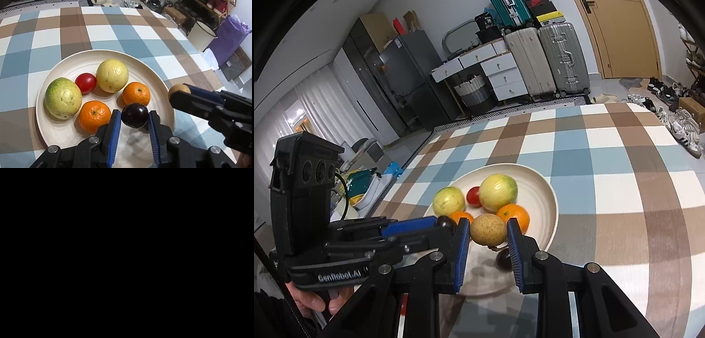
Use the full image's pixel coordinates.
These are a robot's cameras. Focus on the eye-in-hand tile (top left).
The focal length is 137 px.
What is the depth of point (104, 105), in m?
0.16
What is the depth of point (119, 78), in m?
0.18
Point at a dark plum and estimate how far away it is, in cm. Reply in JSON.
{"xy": [135, 115], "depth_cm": 11.9}
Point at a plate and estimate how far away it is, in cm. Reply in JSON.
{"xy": [67, 136], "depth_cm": 14.9}
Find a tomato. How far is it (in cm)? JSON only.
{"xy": [85, 83], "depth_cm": 18.0}
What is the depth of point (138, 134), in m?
0.18
